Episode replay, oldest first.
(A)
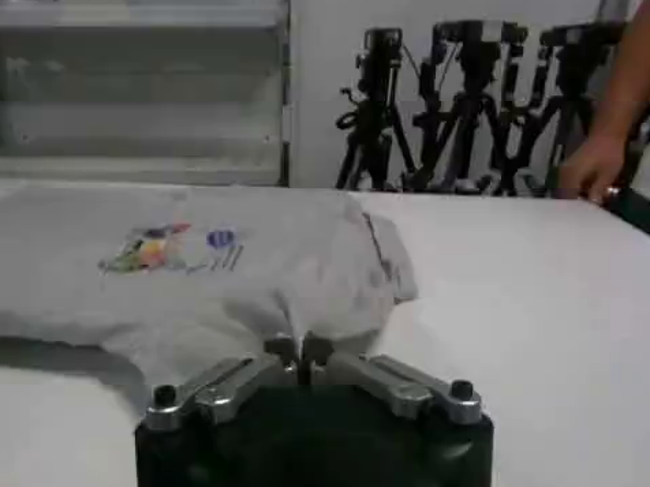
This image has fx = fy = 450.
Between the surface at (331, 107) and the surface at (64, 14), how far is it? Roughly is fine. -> 87 centimetres.
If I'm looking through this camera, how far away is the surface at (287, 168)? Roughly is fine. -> 101 centimetres.
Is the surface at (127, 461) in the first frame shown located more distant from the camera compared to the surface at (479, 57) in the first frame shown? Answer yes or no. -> No.
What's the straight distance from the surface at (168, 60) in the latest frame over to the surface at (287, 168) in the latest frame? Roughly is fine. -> 65 centimetres.
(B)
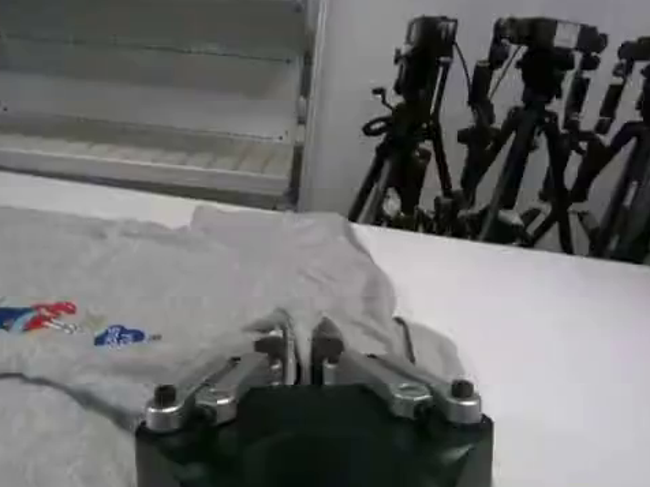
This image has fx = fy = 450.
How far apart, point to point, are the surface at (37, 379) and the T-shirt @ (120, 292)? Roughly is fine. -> 11 centimetres.
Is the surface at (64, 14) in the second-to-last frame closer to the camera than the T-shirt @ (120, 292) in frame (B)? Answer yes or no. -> No.
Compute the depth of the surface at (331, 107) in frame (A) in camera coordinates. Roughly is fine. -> 160 centimetres.
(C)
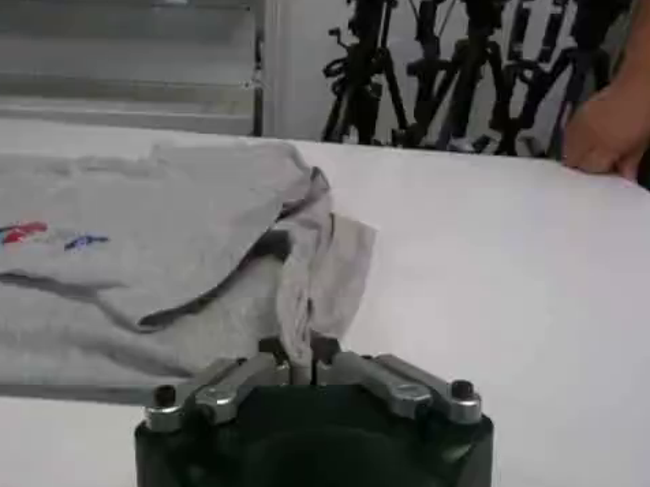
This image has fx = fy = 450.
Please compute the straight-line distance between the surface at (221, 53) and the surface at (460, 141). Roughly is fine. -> 70 centimetres.
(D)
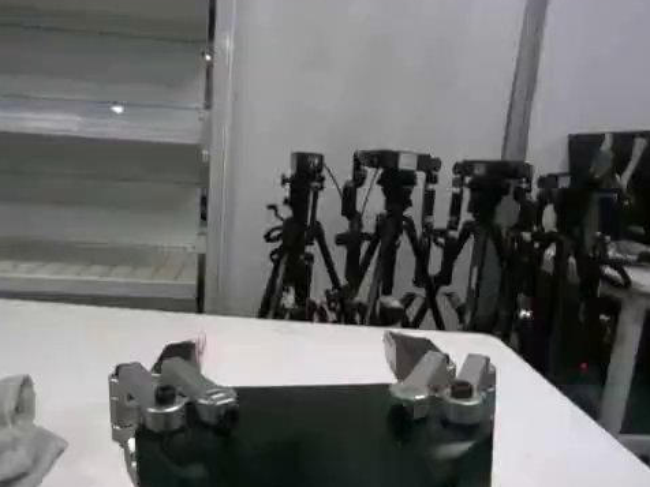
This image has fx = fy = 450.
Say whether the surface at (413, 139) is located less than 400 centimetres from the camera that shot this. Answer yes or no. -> Yes.
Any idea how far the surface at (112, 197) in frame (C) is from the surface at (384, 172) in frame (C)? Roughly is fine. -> 30 centimetres.
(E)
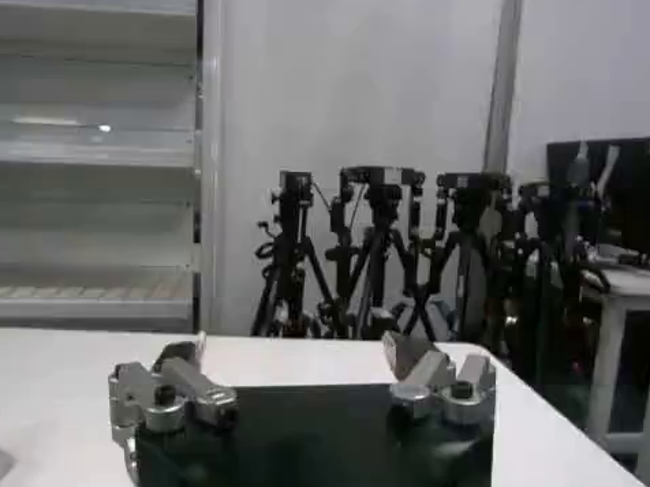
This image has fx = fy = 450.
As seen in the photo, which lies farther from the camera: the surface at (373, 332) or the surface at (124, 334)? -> The surface at (373, 332).
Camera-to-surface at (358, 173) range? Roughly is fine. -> 127 centimetres.
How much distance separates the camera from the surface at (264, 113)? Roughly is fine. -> 161 centimetres.
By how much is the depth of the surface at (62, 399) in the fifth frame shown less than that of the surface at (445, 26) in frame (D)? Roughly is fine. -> 118 centimetres.
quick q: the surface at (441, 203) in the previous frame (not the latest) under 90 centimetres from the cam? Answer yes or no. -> No.
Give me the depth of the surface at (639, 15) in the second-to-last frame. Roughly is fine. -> 179 centimetres.
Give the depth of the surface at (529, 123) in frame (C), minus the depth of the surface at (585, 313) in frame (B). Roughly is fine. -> 92 centimetres.
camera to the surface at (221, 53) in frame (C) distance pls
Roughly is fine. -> 127 centimetres.
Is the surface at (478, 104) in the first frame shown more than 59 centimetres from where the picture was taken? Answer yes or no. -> Yes.
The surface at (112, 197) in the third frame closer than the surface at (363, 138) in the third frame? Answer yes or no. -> Yes.
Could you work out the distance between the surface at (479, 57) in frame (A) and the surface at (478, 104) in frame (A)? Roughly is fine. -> 12 centimetres.
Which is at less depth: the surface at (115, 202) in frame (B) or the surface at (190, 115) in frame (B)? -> The surface at (115, 202) in frame (B).
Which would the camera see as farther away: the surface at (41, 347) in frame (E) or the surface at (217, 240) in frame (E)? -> The surface at (217, 240) in frame (E).
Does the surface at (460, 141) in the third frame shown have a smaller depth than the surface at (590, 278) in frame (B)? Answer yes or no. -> No.
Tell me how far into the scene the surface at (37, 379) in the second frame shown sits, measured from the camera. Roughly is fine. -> 23 centimetres.
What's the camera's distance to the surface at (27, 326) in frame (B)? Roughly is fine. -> 28 centimetres.
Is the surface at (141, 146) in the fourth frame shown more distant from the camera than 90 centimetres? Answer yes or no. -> Yes.
